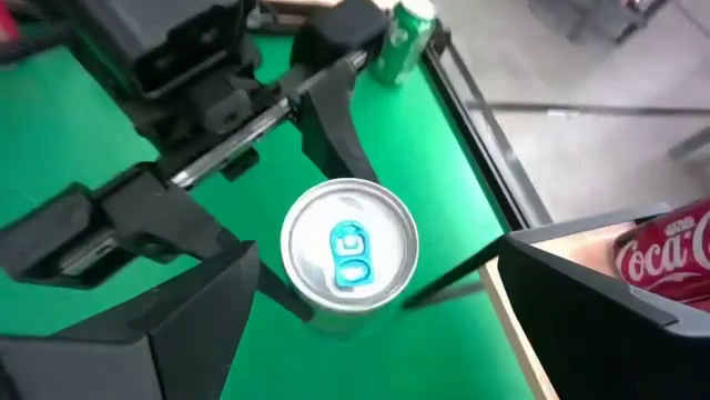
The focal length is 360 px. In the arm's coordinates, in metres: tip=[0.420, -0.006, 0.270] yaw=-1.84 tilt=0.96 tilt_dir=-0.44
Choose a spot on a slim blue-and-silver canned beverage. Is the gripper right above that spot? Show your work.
Slim blue-and-silver canned beverage: at (348, 231)
Going straight down, the gripper lands at: (367, 284)
Offset right in the picture ≈ -0.007 m
Offset up in the picture ≈ 0.020 m
Picture right, in the arm's axes = (cos(yaw), sin(yaw)) = (cos(-1.84), sin(-1.84)) = (-0.266, -0.964)
Picture up, in the arm's axes = (-sin(yaw), cos(yaw)) = (0.964, -0.266)
Move = offset right · picture right + offset up · picture up = -0.007 · (-0.266, -0.964) + 0.020 · (0.964, -0.266) = (0.021, 0.001) m
New position = tip + move = (0.420, -0.006) + (0.021, 0.001) = (0.441, -0.005) m
Length of the move = √(0.021² + 0.001²) = 0.021 m
Lined up (within 0.02 m)? 0.021 ≥ 0.02, so no
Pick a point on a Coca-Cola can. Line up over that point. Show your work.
Coca-Cola can: at (661, 250)
Going straight down, the gripper lands at: (367, 284)
Offset right in the picture ≈ 0.256 m
Offset up in the picture ≈ 0.073 m
Picture right, in the arm's axes = (cos(yaw), sin(yaw)) = (cos(-1.84), sin(-1.84)) = (-0.266, -0.964)
Picture up, in the arm's axes = (-sin(yaw), cos(yaw)) = (0.964, -0.266)
Move = offset right · picture right + offset up · picture up = 0.256 · (-0.266, -0.964) + 0.073 · (0.964, -0.266) = (0.002, -0.266) m
New position = tip + move = (0.420, -0.006) + (0.002, -0.266) = (0.422, -0.272) m
Length of the move = √(0.002² + (-0.266)²) = 0.266 m
Lined up to begin with (within 0.02 m)? 0.266 ≥ 0.02, so no
